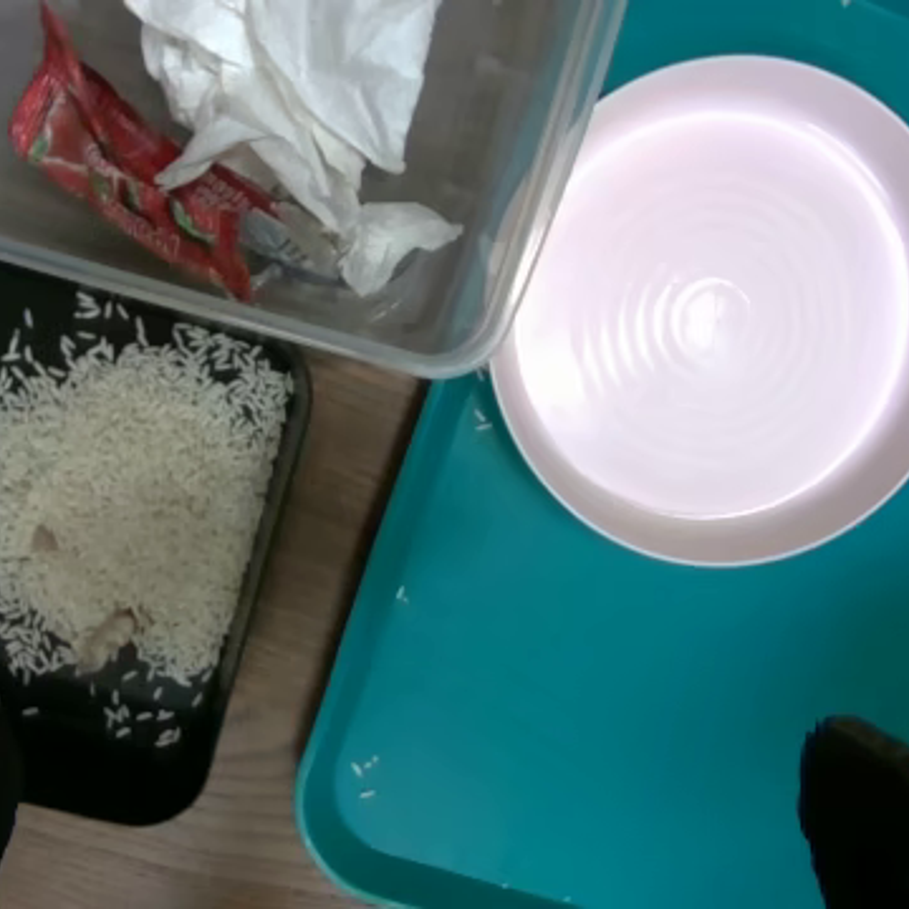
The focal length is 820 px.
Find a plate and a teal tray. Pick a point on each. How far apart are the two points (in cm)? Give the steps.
Plate: at (728, 367), depth ~ 32.3 cm
Teal tray: at (582, 690), depth ~ 33.9 cm
Difference in the image plane ~ 14.3 cm
Depth difference = 33.9 - 32.3 = 1.6 cm
Total distance = sqrt(difference in the image plane**2 + depth difference**2) = sqrt(14.3**2 + 1.6**2) = 14.4 cm
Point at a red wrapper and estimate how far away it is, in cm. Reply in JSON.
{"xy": [84, 137], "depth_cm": 25.2}
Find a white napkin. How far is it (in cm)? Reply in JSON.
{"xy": [291, 74], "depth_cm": 25.4}
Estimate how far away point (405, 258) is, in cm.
28.9
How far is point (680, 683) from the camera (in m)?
0.34
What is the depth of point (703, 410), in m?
0.33
